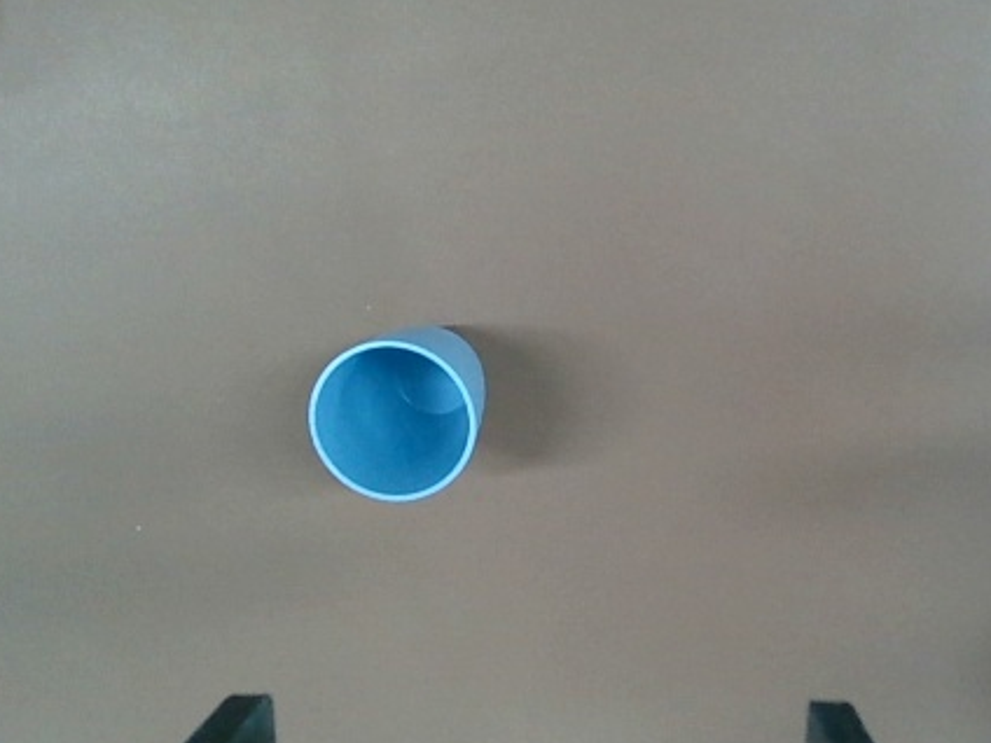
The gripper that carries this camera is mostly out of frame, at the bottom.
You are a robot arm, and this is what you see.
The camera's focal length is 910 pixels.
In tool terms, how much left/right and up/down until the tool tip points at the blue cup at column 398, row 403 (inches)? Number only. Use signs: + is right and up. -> [-4.2, 0.5]
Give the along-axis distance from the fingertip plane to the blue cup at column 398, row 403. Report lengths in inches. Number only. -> 14.3
